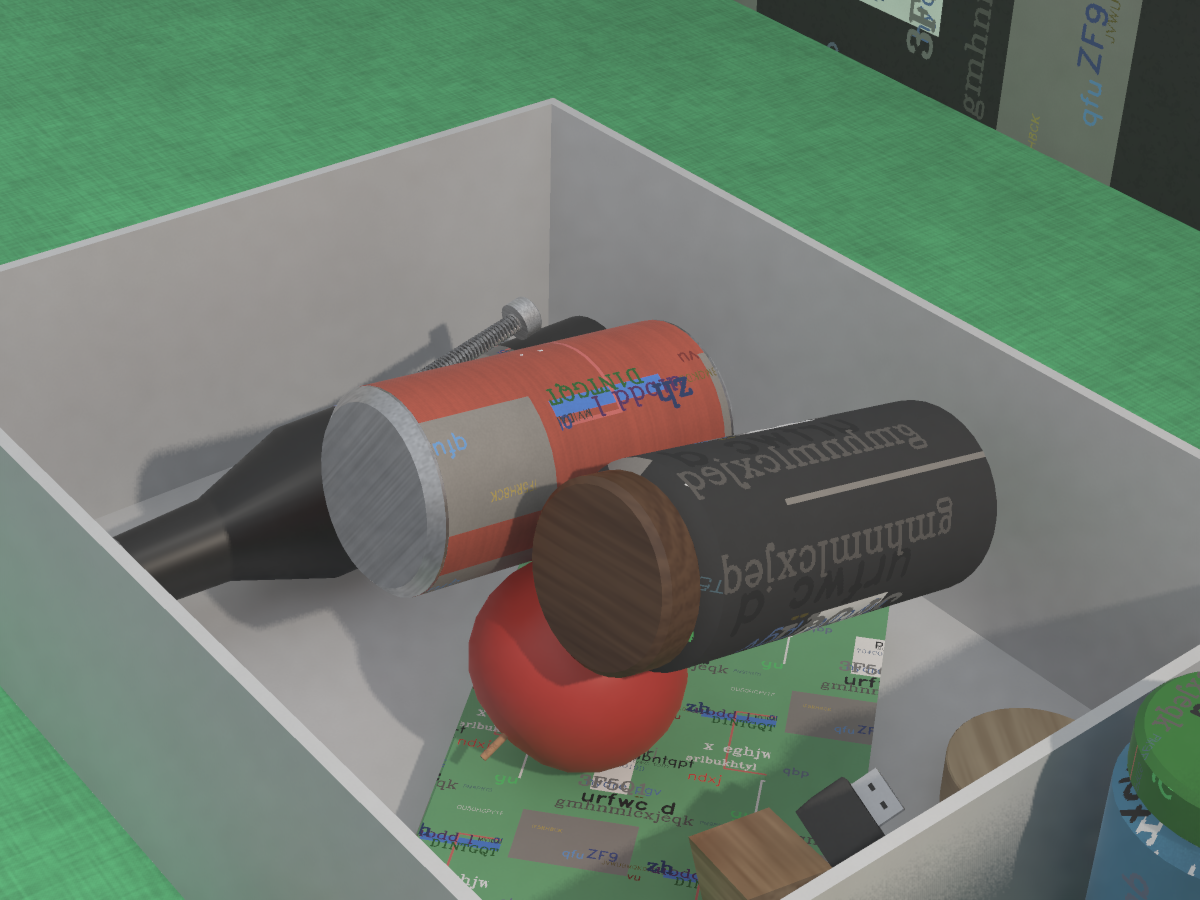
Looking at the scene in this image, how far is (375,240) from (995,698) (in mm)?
306

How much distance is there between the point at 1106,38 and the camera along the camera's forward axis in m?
1.061

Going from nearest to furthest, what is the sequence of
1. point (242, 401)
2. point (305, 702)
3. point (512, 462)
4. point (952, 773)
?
1. point (512, 462)
2. point (952, 773)
3. point (305, 702)
4. point (242, 401)

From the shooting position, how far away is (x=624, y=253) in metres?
0.864

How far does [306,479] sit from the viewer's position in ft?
2.457

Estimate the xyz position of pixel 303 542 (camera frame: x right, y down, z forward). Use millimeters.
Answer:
(-106, 33, 750)

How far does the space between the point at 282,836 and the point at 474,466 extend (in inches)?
4.78

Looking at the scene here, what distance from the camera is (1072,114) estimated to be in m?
1.096

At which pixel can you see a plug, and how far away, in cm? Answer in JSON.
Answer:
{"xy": [849, 815], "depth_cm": 58.6}

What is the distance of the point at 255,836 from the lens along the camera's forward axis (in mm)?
583

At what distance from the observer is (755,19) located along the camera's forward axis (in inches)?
50.06

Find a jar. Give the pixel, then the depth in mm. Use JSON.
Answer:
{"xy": [760, 536], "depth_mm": 596}

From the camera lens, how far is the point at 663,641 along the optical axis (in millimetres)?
581

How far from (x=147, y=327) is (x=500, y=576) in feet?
0.536

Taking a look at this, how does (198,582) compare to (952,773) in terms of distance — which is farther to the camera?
(198,582)

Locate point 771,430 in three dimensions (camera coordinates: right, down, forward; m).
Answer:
(0.053, -0.006, 0.640)

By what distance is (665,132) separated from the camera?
113.3cm

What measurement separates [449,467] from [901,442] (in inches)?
5.68

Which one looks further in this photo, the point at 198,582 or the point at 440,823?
the point at 198,582
